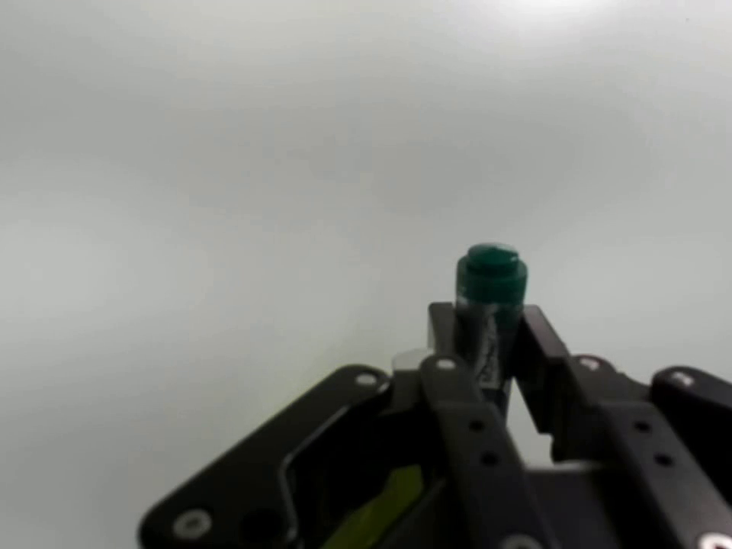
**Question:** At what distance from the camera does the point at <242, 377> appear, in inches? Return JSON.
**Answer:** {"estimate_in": 11.7}

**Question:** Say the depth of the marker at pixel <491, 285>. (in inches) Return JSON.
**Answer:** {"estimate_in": 5.8}

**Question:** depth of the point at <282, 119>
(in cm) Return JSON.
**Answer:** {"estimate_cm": 33.2}

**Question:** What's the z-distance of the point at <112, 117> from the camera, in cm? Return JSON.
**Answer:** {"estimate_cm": 29.1}

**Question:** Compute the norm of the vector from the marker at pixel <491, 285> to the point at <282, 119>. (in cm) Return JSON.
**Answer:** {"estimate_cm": 22.2}

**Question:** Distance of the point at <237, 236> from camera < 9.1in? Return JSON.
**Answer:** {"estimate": false}

